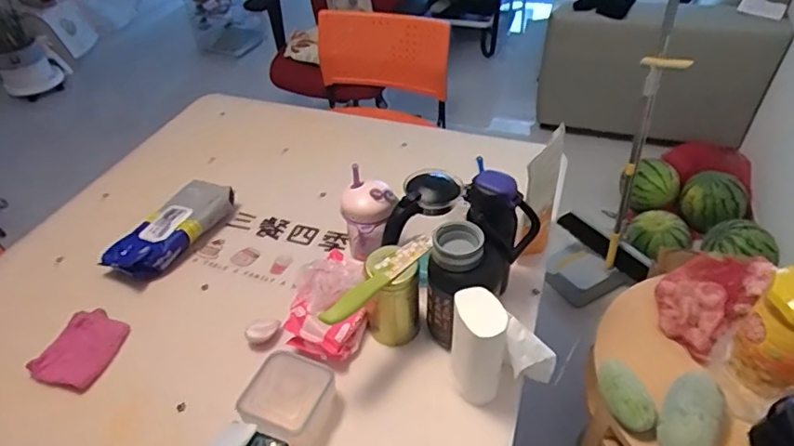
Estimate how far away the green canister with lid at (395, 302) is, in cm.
82.4
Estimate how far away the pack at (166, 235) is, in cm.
100.6
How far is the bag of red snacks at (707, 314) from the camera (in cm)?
117.0
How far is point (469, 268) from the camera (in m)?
0.737
